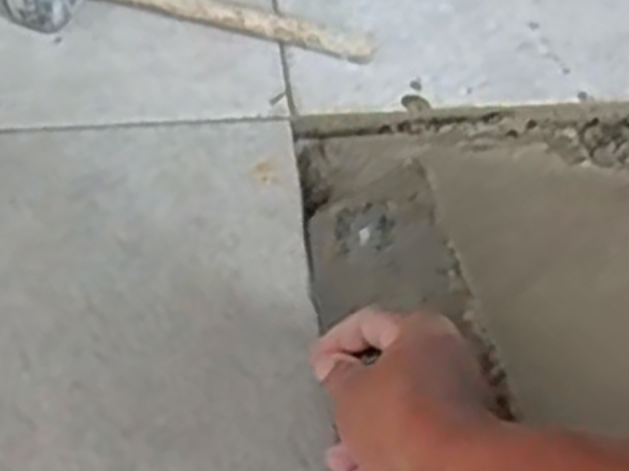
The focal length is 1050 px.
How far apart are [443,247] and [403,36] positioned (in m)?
0.287

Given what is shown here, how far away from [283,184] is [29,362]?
0.226 m

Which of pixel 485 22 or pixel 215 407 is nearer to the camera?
pixel 215 407

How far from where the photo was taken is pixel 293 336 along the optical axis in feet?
2.202

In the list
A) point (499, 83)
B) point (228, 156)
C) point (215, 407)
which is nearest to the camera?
point (215, 407)

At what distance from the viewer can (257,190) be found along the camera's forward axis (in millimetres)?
751

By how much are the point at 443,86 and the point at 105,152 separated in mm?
271

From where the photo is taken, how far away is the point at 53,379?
0.640m

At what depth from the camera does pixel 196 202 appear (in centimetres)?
74.1

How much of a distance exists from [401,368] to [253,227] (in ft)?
0.847

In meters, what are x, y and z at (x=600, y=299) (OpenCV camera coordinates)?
(0.185, 0.042, 0.702)

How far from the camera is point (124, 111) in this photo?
80.1 centimetres

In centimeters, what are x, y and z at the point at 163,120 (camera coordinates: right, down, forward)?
(-11.5, -8.7, 79.8)

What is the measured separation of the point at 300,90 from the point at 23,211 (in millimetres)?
239

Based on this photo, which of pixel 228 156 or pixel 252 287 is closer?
pixel 252 287

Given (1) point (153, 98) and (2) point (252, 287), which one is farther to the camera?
(1) point (153, 98)

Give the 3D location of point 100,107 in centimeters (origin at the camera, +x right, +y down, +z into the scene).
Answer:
(-16.4, -9.8, 80.1)

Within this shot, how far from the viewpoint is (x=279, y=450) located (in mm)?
615

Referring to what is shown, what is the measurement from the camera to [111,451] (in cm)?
60.8

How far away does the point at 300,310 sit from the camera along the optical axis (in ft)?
2.246

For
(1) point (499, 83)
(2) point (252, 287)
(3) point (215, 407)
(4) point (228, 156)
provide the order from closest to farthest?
(3) point (215, 407) < (2) point (252, 287) < (4) point (228, 156) < (1) point (499, 83)

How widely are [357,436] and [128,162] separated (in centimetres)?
35.1

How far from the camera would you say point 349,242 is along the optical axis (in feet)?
2.289
